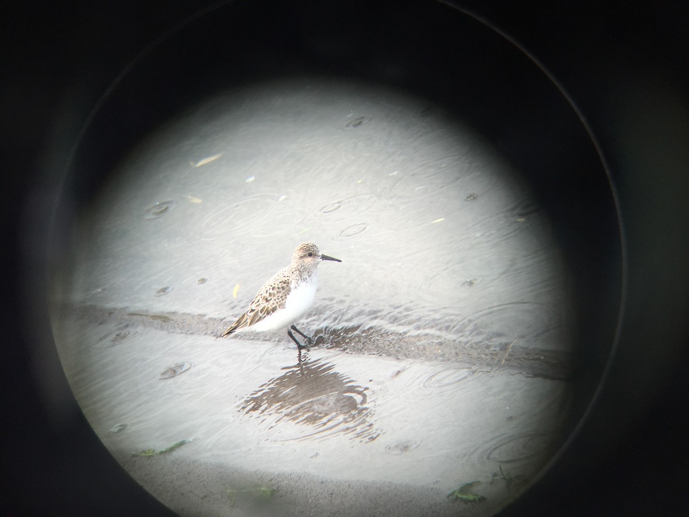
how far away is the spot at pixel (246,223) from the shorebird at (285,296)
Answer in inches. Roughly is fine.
Somewhere around 4 inches.

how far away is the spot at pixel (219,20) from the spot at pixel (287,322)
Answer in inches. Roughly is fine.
Somewhere around 13 inches.

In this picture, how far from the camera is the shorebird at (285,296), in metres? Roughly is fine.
Depth: 0.77 metres.

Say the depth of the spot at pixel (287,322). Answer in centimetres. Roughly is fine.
78 centimetres or so.

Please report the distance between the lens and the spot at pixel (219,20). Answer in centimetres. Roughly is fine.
I'd say 72 centimetres.

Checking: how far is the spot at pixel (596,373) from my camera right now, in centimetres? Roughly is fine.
Depth: 74 centimetres.

